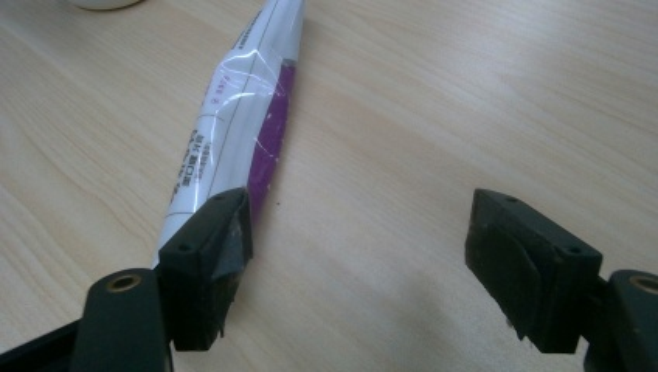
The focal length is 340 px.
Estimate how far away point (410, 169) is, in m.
0.158
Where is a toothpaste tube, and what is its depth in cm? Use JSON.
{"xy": [236, 138], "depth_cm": 14.0}
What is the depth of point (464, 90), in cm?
18.4
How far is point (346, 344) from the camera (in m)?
0.121
